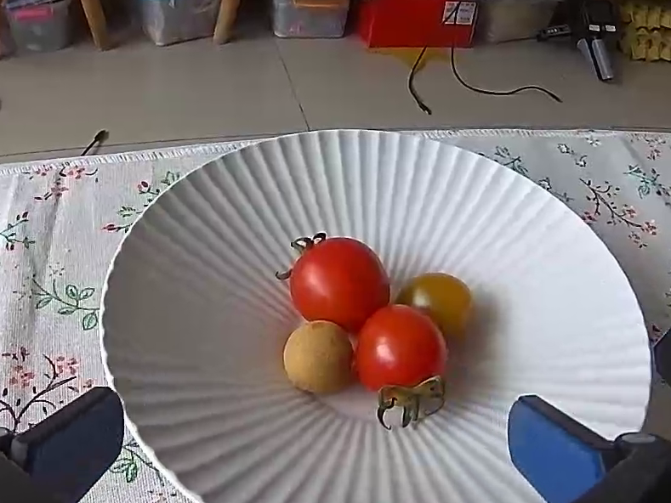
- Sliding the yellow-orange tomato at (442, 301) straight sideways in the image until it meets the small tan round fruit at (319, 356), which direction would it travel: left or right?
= left
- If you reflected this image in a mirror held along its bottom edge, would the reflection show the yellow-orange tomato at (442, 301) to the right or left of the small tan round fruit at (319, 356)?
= right
